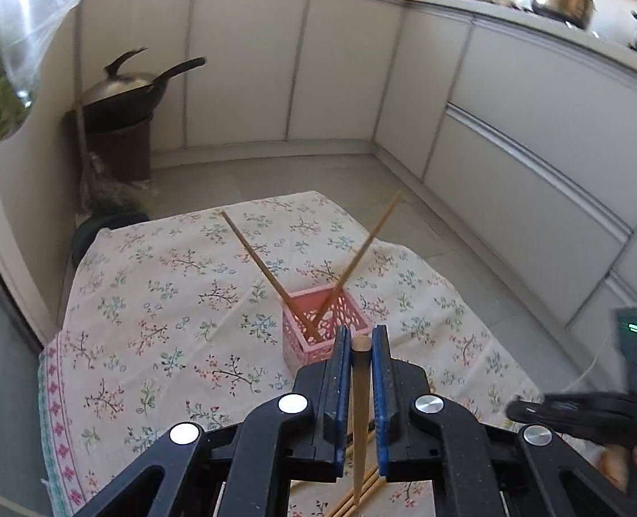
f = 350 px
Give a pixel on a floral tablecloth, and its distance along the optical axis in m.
x=166, y=312, 0.437 meters
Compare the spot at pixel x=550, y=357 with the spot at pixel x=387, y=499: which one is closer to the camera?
spot at pixel x=387, y=499
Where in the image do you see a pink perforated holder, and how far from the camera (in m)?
x=322, y=329, 0.389 meters
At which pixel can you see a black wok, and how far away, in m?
x=132, y=86, 0.738 meters
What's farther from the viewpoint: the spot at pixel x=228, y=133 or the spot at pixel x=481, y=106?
spot at pixel x=228, y=133
